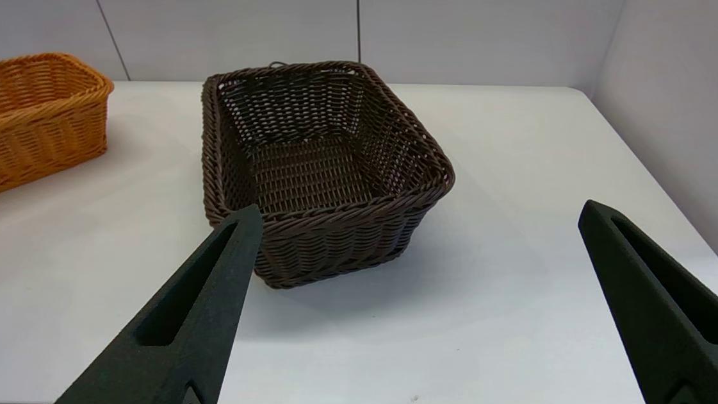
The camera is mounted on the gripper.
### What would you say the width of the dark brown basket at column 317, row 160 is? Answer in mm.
203 mm

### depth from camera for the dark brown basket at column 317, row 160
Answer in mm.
516 mm

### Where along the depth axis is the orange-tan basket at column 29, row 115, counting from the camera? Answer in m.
0.444 m

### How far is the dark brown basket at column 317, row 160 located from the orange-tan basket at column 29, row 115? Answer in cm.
31.2 cm

